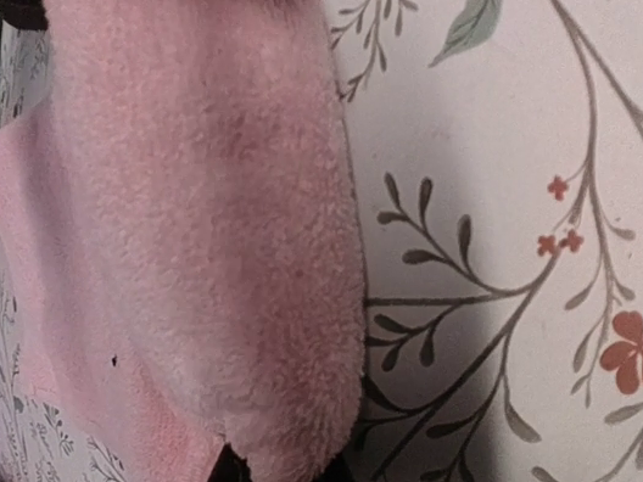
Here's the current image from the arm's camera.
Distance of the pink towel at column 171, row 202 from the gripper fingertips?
roughly 2.5 inches
